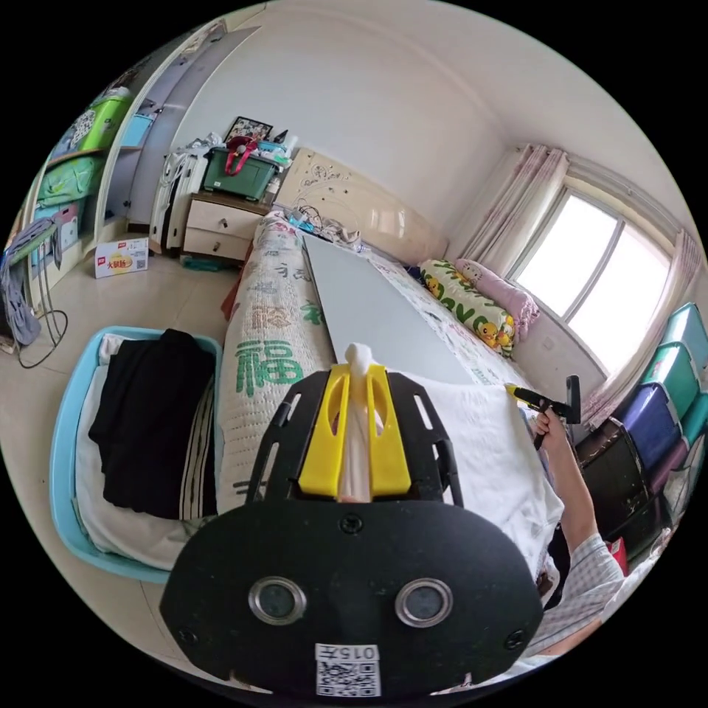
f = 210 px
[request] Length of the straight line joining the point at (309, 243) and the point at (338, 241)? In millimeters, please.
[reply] They're about 701 mm apart.
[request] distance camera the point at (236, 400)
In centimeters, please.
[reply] Around 27.3 cm.
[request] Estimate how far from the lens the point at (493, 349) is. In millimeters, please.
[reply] Around 1609 mm.
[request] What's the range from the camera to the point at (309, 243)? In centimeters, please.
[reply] About 111.7 cm from the camera.
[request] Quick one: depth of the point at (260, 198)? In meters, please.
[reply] 1.483 m or so.
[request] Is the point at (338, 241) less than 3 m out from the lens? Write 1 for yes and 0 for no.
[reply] 1
